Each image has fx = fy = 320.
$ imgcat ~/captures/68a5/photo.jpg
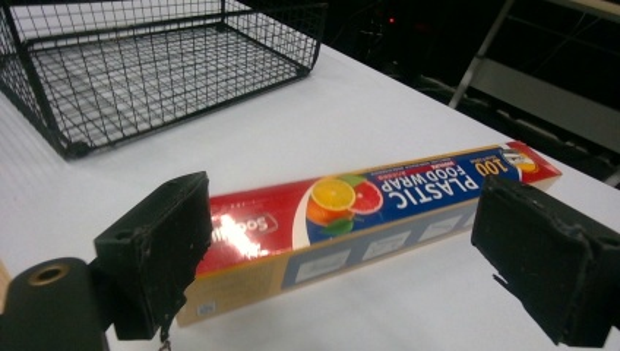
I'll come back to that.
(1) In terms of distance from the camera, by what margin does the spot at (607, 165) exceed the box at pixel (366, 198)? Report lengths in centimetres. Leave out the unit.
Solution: 151.5
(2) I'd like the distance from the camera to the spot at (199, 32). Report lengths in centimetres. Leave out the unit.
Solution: 49.5
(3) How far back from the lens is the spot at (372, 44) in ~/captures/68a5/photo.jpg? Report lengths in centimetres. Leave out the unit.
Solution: 183.3
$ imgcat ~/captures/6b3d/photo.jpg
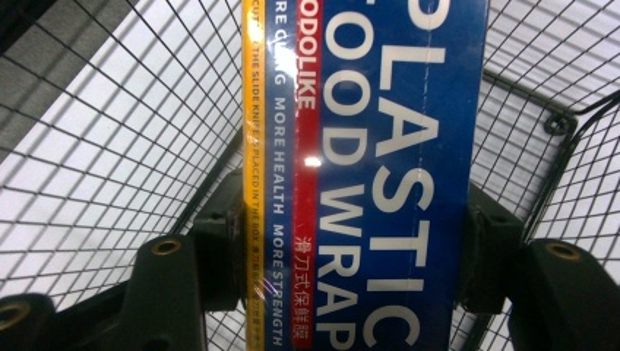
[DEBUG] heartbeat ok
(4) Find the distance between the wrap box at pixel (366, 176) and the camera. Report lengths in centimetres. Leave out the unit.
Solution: 6.0
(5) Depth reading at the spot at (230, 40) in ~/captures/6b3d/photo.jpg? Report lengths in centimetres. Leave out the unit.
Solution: 17.4
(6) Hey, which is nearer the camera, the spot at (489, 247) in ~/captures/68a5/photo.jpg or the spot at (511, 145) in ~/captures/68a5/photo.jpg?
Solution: spot at (489, 247) in ~/captures/68a5/photo.jpg
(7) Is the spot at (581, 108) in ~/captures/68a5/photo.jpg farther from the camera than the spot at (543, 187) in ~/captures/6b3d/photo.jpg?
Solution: yes
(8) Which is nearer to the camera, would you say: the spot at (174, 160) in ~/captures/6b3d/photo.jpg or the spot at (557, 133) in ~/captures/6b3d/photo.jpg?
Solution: spot at (174, 160) in ~/captures/6b3d/photo.jpg
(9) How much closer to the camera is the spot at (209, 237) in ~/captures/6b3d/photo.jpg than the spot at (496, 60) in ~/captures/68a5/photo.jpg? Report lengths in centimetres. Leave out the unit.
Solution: 153.4
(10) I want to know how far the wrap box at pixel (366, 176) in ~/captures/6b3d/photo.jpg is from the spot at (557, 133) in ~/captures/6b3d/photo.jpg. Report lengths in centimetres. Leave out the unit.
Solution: 22.8
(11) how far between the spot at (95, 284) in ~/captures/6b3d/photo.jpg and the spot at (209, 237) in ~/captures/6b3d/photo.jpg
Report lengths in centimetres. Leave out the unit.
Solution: 16.7
